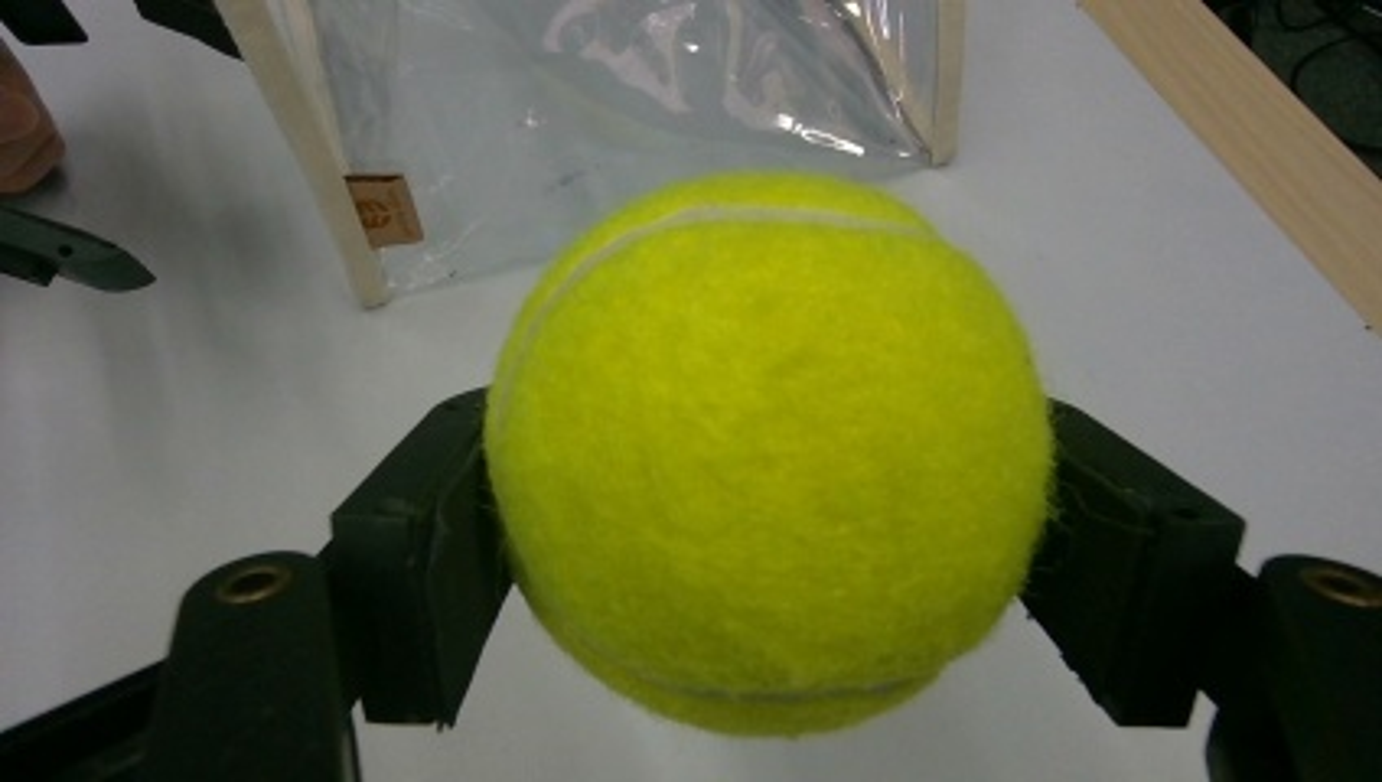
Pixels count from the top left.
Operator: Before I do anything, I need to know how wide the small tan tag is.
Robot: 1.7 centimetres
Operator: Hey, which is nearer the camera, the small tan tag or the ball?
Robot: the ball
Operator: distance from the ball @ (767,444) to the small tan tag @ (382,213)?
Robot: 20.8 centimetres
